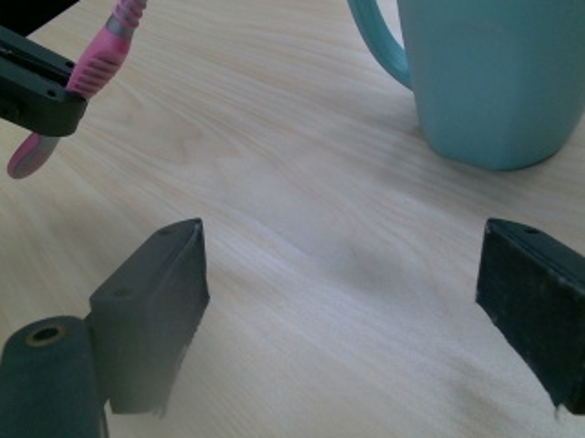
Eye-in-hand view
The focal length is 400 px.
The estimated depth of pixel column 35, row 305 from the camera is 22.1 centimetres.
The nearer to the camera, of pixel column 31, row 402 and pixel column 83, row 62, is pixel column 31, row 402.
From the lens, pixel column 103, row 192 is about 26.0 centimetres away.
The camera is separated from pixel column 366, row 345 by 15.6 centimetres.
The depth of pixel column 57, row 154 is 30.4 centimetres.
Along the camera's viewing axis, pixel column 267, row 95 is 26.9 centimetres out.
